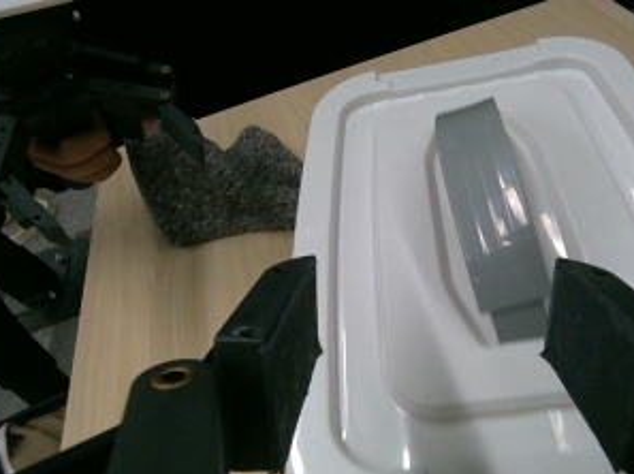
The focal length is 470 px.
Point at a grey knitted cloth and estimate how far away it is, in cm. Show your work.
Position in the image: (229, 197)
Edge pixels: (213, 144), (220, 236)
Size in pixels = sqrt((220 - 213)^2 + (236 - 144)^2) = 92 px
True size ≈ 7.6 cm
Depth = focal length * true size / size in pixels = 470 * 7.6 / 92 = 38.8 cm
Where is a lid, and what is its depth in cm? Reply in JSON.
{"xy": [436, 453], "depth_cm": 14.5}
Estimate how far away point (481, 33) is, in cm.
53.3
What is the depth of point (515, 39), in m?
0.512
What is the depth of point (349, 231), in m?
0.212
